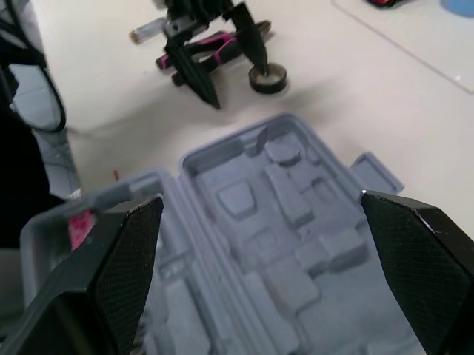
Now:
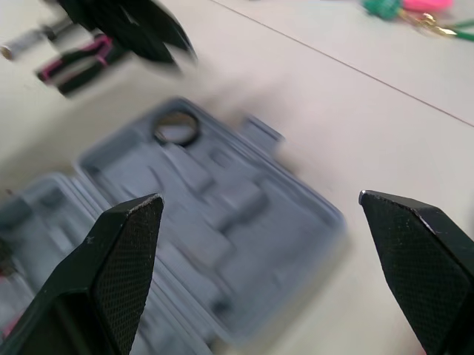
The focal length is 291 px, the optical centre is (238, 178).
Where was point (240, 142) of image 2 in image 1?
[348, 179]
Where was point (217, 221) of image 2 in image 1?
[307, 261]
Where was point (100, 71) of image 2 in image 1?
[213, 68]
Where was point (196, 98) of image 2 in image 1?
[306, 116]
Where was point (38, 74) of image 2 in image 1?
[158, 62]
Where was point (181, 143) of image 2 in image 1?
[283, 164]
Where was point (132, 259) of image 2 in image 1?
on the gripper
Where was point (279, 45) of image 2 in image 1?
[408, 71]
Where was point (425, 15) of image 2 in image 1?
out of view
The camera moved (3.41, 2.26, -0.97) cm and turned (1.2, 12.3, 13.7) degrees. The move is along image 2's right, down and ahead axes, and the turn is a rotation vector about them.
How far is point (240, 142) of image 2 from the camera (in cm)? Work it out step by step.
Same point in image 1: (348, 179)
Lens distortion: small
With the camera's turn undone = (348, 179) rotated by (-1.2, -12.3, -13.7) degrees = (280, 167)
Shift in x = 280 - 240 = 40 px
Pixels from centre = 280 - 238 = 42 px
Depth = (focal length × move right - pixels from centre × move ahead) / shift = (291 × 3.41 - 42 × (-0.97)) / 40 = (992.31 - (-40.74)) / 40 = 1033.05 / 40 = 25.8 cm
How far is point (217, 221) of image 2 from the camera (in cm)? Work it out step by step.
Same point in image 1: (307, 261)
Lens distortion: small
With the camera's turn undone = (307, 261) rotated by (-1.2, -12.3, -13.7) degrees = (262, 254)
Shift in x = 262 - 217 = 45 px
Pixels from centre = 262 - 238 = 24 px
Depth = (focal length × move right - pixels from centre × move ahead) / shift = (291 × 3.41 - 24 × (-0.97)) / 45 = (992.31 - (-23.28)) / 45 = 1015.59 / 45 = 22.6 cm
